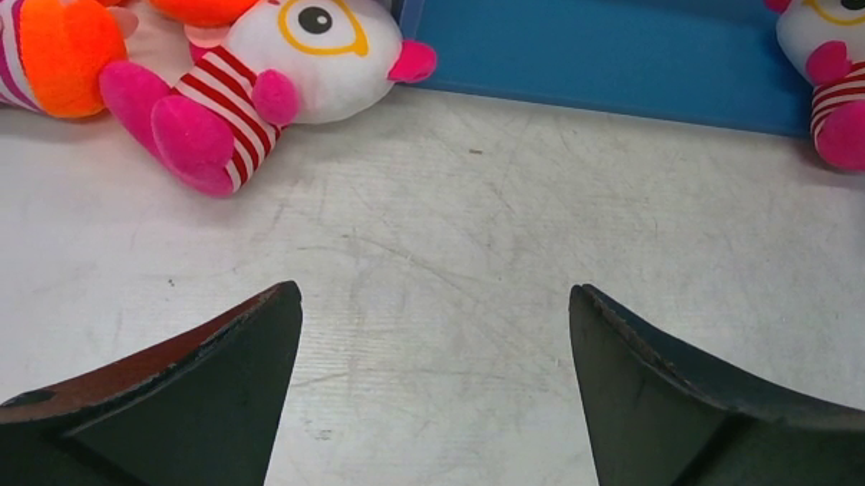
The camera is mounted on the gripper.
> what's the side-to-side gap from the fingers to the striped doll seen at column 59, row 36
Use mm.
left: 222 mm
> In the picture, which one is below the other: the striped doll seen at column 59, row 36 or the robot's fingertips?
the robot's fingertips
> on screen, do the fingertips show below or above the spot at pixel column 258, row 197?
below
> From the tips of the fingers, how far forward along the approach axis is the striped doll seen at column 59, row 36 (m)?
roughly 0.199 m
